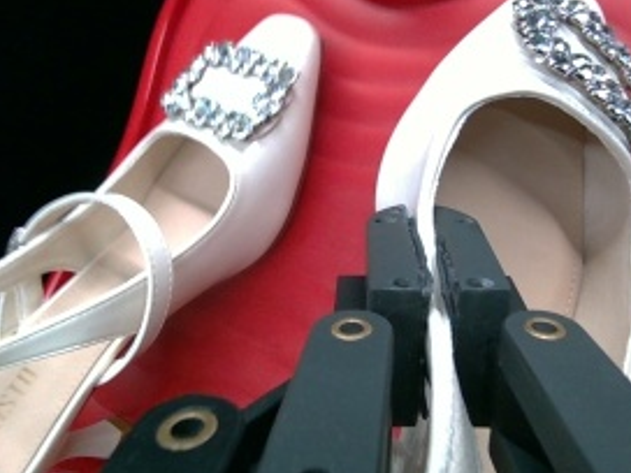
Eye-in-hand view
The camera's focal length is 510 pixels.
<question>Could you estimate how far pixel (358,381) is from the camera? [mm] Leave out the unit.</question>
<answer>63</answer>
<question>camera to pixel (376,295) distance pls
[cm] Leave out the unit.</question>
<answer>8.1</answer>
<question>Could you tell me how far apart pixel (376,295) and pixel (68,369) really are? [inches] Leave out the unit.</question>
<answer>6.2</answer>
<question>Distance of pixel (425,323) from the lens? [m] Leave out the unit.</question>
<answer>0.081</answer>
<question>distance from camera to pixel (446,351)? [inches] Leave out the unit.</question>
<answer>3.2</answer>
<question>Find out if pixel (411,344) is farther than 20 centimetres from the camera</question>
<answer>No.</answer>
